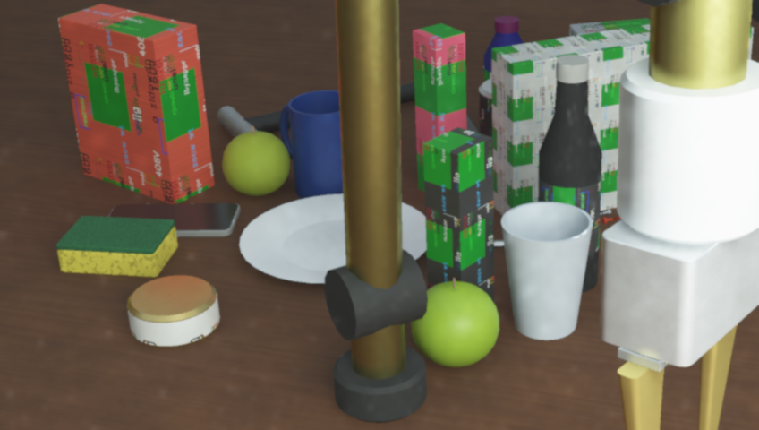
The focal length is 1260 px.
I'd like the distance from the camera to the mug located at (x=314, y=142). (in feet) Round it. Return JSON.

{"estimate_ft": 5}

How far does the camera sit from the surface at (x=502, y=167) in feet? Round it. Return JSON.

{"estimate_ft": 4}

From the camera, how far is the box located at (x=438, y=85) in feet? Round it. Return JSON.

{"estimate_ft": 4}

